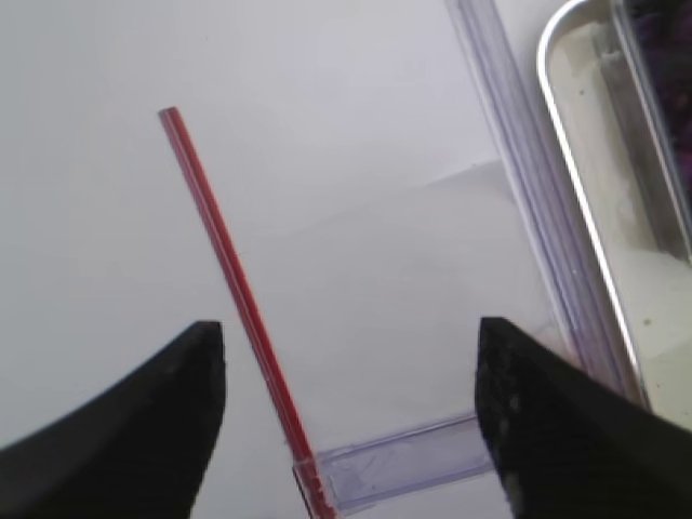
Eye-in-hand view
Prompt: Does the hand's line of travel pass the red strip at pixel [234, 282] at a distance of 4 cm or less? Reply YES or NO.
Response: NO.

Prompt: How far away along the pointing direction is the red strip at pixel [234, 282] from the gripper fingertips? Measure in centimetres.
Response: 16.6

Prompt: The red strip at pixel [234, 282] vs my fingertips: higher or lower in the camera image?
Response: Higher.

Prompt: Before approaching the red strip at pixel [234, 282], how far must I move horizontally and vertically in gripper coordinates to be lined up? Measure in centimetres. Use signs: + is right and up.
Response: -6.3, -6.4

